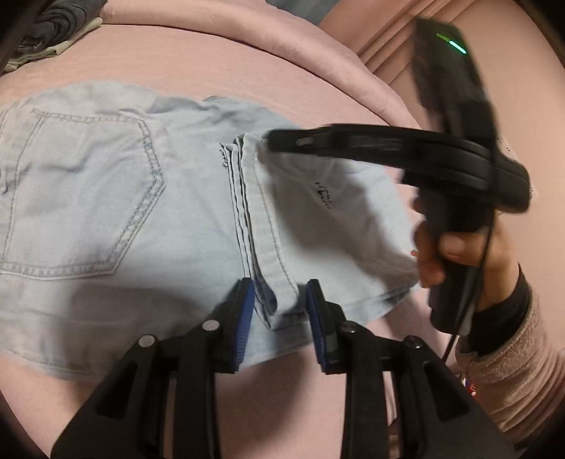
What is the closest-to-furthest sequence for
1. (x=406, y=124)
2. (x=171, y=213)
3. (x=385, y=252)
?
(x=171, y=213)
(x=385, y=252)
(x=406, y=124)

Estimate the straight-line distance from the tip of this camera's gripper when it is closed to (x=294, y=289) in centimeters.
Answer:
1.4

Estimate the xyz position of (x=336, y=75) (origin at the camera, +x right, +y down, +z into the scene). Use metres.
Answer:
(0.139, -0.412, 0.450)

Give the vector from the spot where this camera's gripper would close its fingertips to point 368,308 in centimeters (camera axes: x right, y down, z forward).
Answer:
(6.7, 2.5, 2.4)

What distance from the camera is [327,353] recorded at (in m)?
0.068

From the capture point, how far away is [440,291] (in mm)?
98

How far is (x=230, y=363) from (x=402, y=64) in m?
1.850

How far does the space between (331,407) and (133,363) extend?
118mm

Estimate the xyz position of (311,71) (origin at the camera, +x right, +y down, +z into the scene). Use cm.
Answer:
(7.2, -40.8, 43.8)

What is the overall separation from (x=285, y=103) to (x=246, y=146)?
0.172 meters

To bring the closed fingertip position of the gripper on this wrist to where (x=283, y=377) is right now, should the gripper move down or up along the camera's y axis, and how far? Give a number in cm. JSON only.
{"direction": "down", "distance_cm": 4.8}

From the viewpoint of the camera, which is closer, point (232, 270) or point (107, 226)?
point (107, 226)

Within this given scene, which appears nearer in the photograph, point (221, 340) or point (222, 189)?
point (221, 340)

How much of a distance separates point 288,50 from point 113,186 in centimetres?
50.0

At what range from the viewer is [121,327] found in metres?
0.070

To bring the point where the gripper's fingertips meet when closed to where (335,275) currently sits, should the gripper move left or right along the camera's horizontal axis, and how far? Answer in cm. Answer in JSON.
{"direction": "right", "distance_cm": 3.7}

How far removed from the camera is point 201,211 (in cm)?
11.8

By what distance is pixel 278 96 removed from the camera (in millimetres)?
270

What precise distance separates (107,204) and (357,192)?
0.638ft

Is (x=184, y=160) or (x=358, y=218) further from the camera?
(x=358, y=218)

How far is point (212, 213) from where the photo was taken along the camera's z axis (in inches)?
4.79

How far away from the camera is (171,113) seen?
0.130m

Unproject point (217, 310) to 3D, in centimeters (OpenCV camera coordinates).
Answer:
(-3.3, 3.9, 10.2)

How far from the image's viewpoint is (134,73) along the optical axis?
148 millimetres

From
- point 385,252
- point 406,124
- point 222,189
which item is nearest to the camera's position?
point 222,189

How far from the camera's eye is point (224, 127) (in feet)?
0.492

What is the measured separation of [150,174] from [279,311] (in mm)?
106
